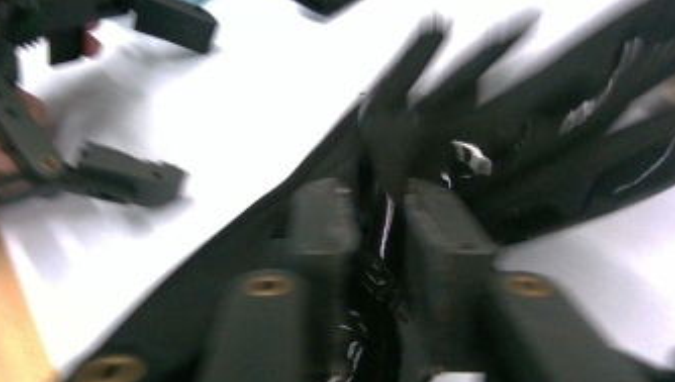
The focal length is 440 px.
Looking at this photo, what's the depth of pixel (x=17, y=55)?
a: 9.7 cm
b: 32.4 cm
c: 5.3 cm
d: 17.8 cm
d

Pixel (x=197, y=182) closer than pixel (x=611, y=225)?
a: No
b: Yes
a

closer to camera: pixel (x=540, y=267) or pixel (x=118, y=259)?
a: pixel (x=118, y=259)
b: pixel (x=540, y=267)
b

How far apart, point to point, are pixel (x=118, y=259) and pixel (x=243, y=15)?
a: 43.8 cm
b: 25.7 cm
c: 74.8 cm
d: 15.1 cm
d

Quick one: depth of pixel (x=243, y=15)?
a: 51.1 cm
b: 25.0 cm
b

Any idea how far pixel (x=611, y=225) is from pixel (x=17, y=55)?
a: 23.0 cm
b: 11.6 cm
a

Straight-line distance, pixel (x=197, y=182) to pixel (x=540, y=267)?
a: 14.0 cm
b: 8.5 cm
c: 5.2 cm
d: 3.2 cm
a

